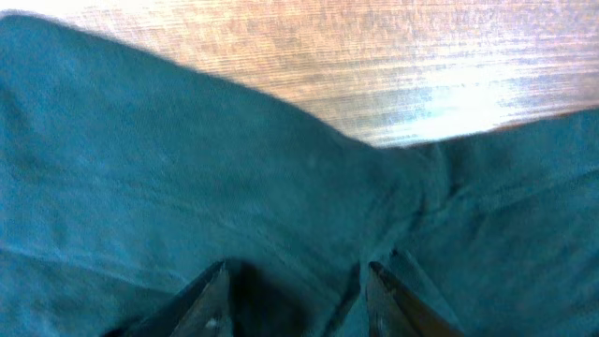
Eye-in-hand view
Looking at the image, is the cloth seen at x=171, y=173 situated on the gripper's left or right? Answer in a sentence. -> The answer is left.
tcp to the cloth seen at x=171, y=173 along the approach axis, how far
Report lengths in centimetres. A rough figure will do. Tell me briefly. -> About 2 cm, forward only.
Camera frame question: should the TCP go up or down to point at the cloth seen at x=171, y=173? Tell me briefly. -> Up, in the image.
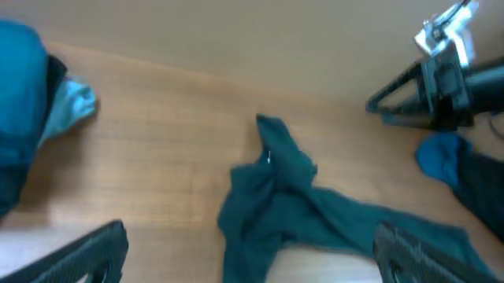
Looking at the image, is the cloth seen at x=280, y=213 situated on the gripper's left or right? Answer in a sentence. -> The answer is right.
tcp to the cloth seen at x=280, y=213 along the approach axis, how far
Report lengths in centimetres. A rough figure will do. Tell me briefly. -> About 21 cm, forward only.
